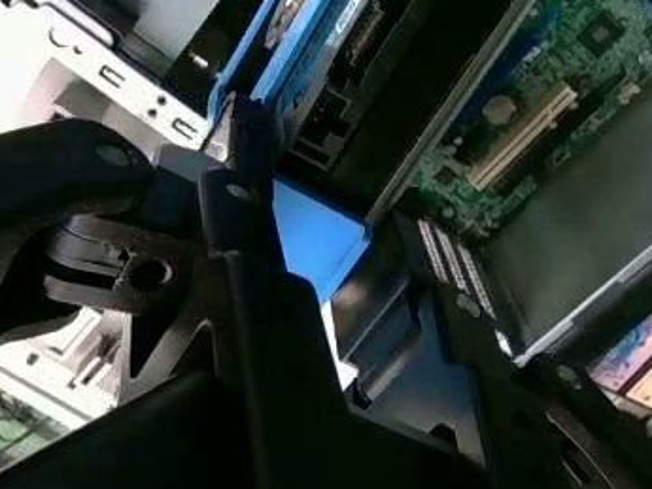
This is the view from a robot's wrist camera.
**Need depth of point (581, 78) from the camera. Report lengths in millimetres.**
485 mm

**Point (456, 29): more than 90 mm from the lens or not? Yes or no?**
yes

**What's the distance to point (291, 163) from the camera position (millimetres)?**
146 mm

**What's the spatial distance between point (8, 93) and point (40, 303) (millimetres)?**
437 mm

